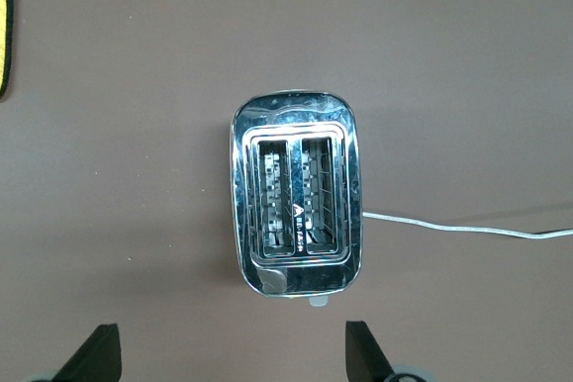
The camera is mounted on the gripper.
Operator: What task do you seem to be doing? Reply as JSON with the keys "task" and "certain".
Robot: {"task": "possibly approaching or working with a toaster", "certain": false}
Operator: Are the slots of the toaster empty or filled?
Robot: Both slots look empty.
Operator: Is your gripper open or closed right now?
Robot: Your gripper is open, with its two fingers spread well apart.
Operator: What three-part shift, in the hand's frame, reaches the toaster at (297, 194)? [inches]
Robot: right: 2.4, up: 0.8 and forward: 11.8
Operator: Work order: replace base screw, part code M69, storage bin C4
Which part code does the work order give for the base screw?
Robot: Part code M69
